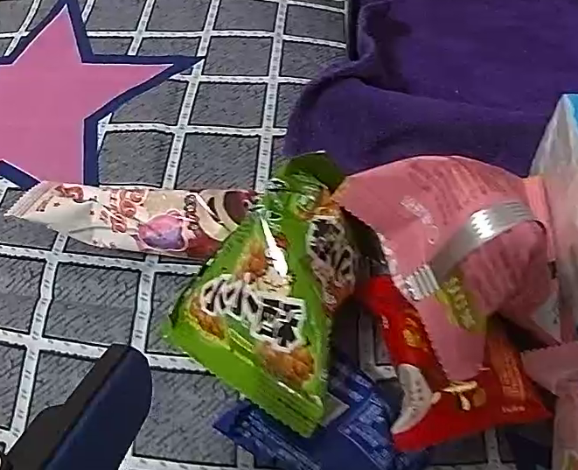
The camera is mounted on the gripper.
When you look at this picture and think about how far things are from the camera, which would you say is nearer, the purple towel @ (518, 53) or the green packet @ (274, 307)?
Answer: It's the green packet.
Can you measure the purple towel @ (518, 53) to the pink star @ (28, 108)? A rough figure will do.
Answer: roughly 288mm
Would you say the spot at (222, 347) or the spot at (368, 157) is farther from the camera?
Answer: The spot at (368, 157) is further.
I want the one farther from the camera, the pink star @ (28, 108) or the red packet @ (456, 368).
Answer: The pink star is further away.
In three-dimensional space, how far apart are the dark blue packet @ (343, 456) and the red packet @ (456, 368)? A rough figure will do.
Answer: About 44mm.
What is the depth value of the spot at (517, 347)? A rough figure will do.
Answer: It's roughly 175mm from the lens.
